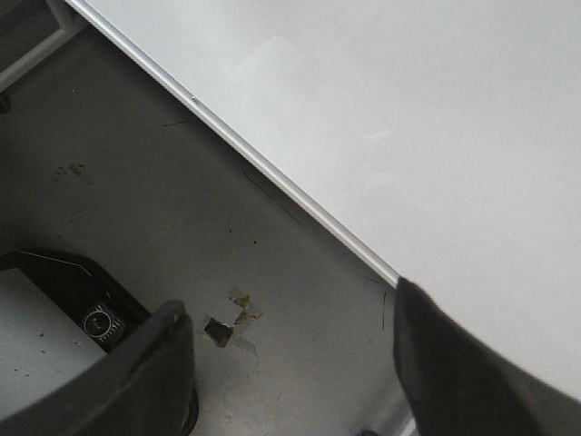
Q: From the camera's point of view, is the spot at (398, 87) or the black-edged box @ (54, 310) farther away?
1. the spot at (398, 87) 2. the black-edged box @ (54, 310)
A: 2. the black-edged box @ (54, 310)
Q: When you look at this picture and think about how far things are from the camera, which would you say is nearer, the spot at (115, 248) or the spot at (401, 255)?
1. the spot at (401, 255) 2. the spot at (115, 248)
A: 1. the spot at (401, 255)
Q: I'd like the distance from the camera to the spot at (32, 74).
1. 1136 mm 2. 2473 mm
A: 1. 1136 mm
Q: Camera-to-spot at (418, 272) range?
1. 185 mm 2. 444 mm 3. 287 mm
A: 2. 444 mm
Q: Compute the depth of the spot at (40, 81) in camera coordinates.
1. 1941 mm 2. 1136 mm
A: 2. 1136 mm
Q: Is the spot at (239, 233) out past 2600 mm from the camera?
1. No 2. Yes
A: 1. No
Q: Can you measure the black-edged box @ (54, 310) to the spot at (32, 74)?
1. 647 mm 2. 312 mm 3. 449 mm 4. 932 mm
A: 1. 647 mm
